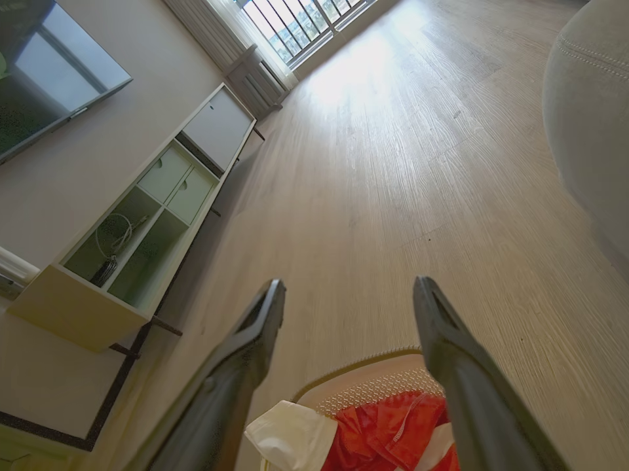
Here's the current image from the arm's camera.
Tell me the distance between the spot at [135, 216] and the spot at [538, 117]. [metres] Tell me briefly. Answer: Straight line: 1.62 meters.
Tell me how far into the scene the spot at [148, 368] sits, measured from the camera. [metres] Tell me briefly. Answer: 1.39 meters from the camera.
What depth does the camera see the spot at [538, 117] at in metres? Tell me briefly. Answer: It's roughly 0.77 meters from the lens.
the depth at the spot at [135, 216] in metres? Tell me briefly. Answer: About 1.56 meters from the camera.
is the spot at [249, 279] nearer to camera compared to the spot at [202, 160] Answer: Yes
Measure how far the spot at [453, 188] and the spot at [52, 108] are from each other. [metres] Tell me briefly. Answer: approx 1.89 meters
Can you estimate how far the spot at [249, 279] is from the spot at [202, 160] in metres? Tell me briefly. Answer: Roughly 0.96 meters in a straight line.
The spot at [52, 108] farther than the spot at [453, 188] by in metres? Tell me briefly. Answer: Depth difference is 0.82 meters.
